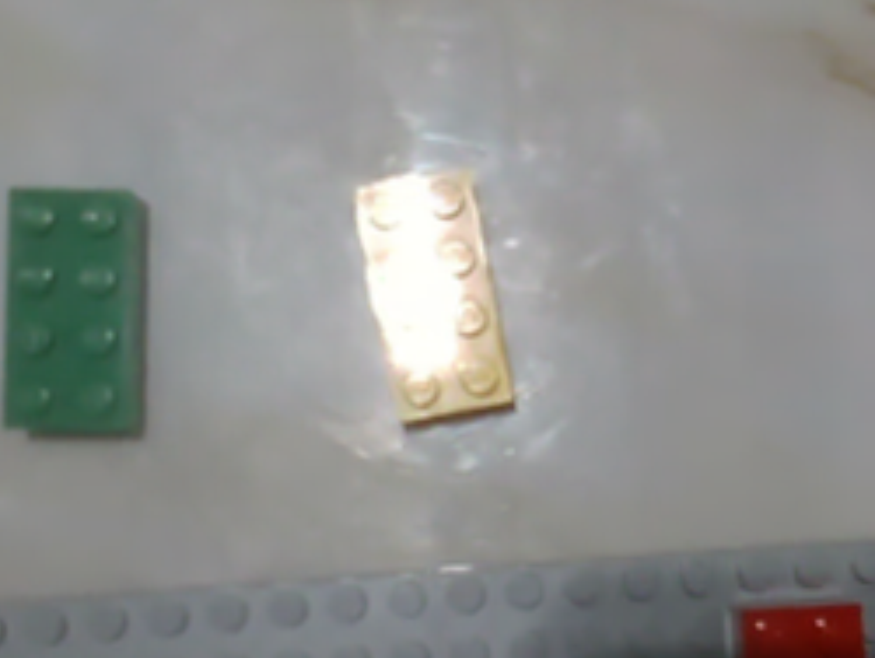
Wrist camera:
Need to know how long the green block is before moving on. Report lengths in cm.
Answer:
3.2 centimetres
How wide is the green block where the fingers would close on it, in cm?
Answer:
1.7 centimetres
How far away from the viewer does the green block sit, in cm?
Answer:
21.2 centimetres
